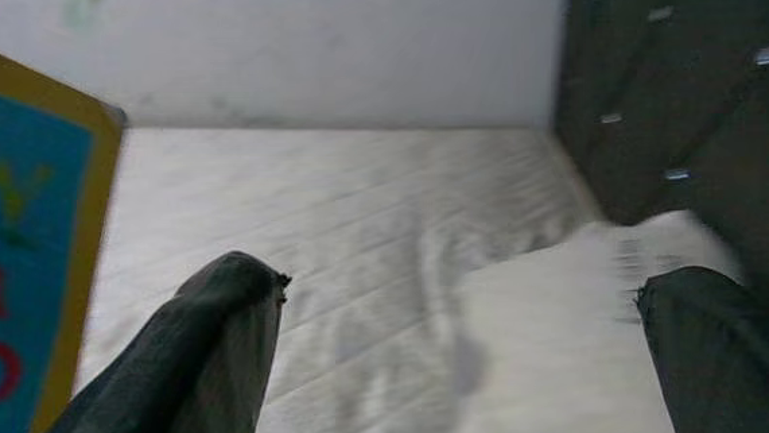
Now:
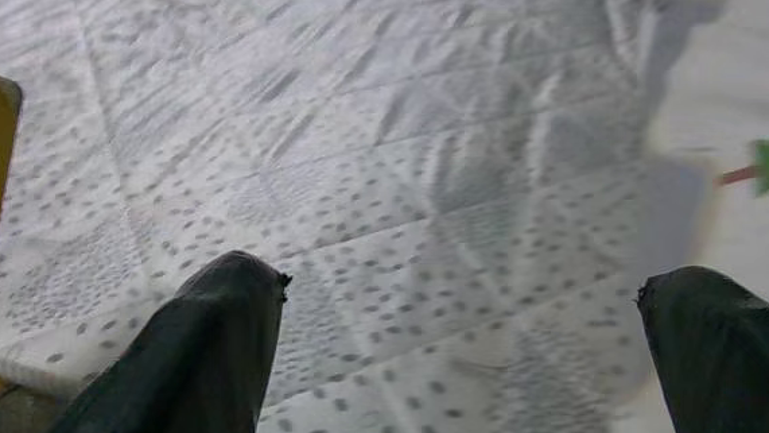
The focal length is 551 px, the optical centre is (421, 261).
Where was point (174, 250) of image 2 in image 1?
out of view
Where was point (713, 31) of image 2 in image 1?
[479, 410]
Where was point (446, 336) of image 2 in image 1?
out of view
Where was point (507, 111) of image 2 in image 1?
out of view
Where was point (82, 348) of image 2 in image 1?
out of view
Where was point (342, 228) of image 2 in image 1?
out of view
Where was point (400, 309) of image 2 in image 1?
out of view
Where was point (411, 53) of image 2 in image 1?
hidden
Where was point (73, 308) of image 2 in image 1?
out of view
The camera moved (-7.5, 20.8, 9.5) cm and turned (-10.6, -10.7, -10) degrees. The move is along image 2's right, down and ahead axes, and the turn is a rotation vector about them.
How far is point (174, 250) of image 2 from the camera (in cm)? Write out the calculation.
In image 1: out of view, so can't triangulate
Estimated depth ≈ 37.7 cm
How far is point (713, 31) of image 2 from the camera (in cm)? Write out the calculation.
In image 1: (479, 410)
Lens distortion: small
Corrected for the turn = (479, 410) rotated by (10.6, 10.7, 10) degrees = (564, 325)
Disparity in y = 325 - 31 = 294 px
Pixels from centre = 325 - 261 = 64 px
Depth = (focal length · move down - pixels from centre · move ahead) / disparity = (551 · 20.8 - 64 · 9.5) / 294 = (11460.8 - 608) / 294 = 10852.8 / 294 = 36.9 cm
